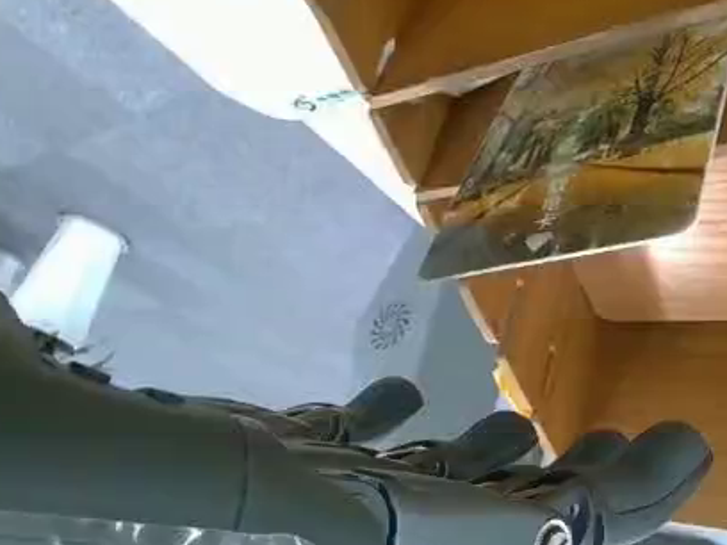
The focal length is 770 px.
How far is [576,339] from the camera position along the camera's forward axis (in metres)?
0.243

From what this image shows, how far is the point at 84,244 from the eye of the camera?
2956 millimetres

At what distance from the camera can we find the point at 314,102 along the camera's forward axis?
287 millimetres

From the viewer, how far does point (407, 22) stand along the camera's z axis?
0.617ft

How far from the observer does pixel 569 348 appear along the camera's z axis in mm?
240

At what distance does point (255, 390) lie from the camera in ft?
11.644

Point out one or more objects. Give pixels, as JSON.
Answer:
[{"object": "card", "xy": [590, 146]}]

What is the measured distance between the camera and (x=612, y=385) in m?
0.241
